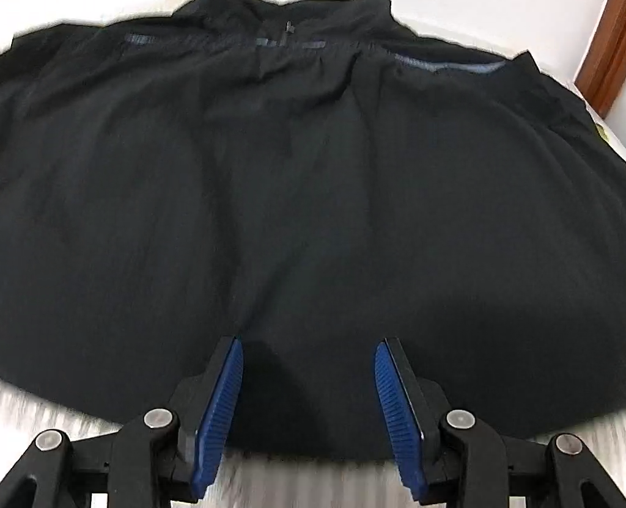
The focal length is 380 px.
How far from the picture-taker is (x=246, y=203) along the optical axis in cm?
16.9

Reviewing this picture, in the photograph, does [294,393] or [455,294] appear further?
[455,294]

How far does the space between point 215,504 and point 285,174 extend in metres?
0.150

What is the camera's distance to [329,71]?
241mm

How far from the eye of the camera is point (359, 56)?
25.6 cm

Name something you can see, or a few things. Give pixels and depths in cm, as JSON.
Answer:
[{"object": "black garment", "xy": [276, 215], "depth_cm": 16.6}]

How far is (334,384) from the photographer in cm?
13.0

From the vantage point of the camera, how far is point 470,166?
19.7 cm

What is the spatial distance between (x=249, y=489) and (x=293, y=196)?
12.6 centimetres

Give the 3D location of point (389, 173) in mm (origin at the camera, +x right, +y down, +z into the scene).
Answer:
(40, -42, 188)

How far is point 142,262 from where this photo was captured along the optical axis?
0.146 meters

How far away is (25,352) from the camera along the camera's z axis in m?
0.118

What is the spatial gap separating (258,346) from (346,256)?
51 millimetres

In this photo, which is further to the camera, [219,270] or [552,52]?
[552,52]

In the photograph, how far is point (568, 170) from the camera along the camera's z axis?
20.7 centimetres

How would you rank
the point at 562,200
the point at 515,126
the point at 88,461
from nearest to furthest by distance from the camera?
the point at 88,461, the point at 562,200, the point at 515,126

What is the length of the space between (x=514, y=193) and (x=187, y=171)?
0.575 ft

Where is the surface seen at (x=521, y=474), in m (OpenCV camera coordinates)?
(0.045, 0.048, 0.062)
